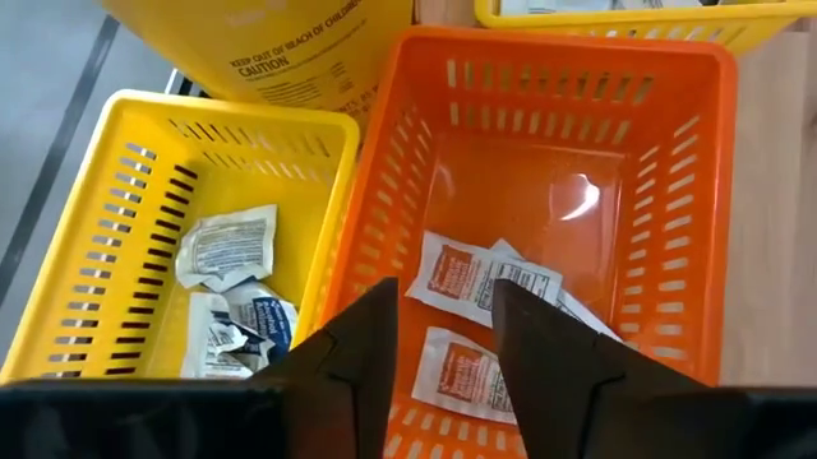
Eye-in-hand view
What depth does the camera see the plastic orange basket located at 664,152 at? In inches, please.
6.0 in.
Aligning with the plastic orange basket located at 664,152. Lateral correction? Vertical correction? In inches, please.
Right by 3.3 in; up by 1.2 in.
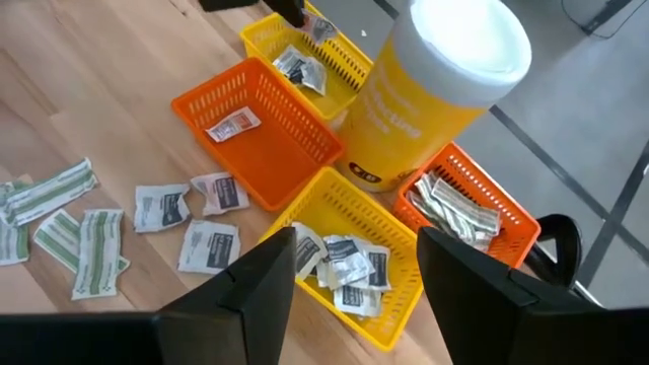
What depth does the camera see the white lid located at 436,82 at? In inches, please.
9.2 in.
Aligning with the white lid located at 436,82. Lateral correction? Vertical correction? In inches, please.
Right by 2.6 in; up by 1.6 in.
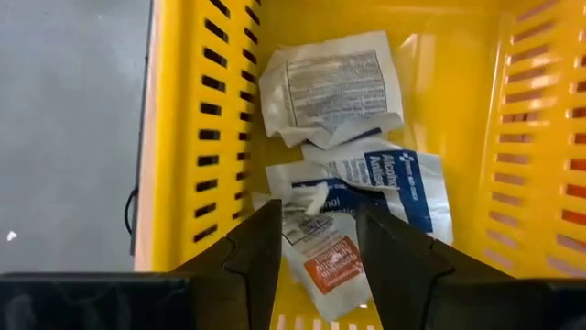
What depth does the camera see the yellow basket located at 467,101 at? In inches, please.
4.3 in.
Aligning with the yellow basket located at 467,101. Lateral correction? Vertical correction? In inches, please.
Right by 2.1 in; up by 1.6 in.
